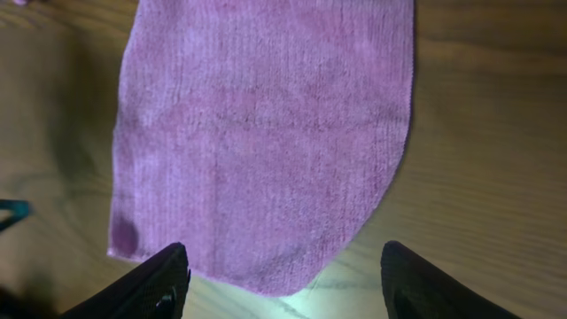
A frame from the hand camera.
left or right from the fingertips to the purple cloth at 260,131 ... left
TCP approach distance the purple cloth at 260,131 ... 0.185 m
